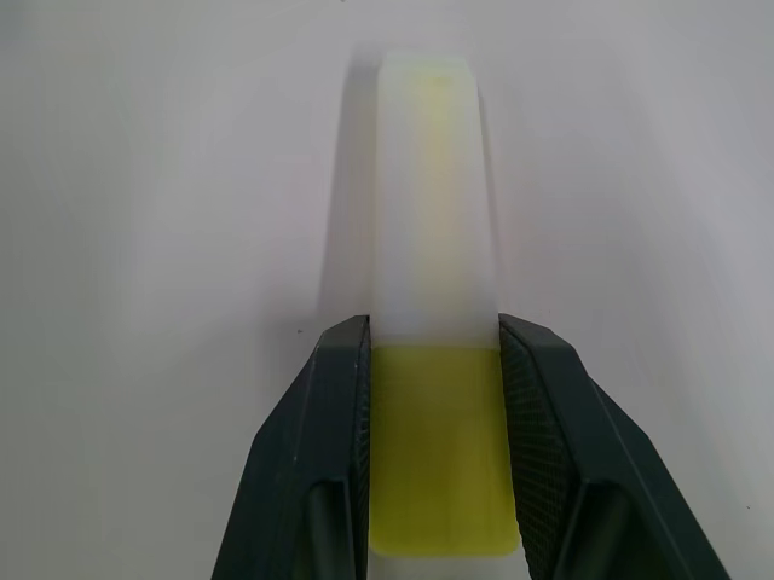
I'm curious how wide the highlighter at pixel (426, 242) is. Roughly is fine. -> 24 millimetres
